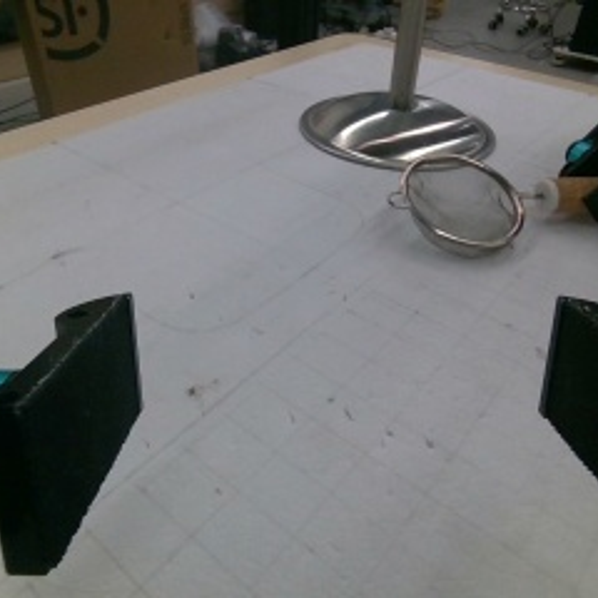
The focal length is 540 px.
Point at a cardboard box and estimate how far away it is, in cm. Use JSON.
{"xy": [110, 48], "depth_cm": 168.0}
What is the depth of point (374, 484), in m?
0.180
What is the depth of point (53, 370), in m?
0.074
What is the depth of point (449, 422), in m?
0.200
